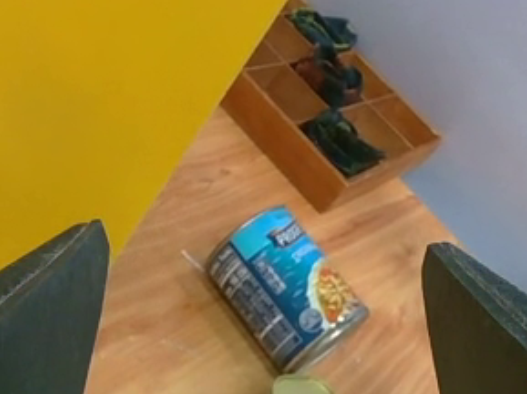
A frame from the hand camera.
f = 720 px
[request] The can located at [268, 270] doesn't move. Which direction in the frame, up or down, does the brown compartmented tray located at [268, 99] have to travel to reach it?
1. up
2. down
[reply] 2
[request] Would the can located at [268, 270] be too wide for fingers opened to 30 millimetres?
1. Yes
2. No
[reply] 1
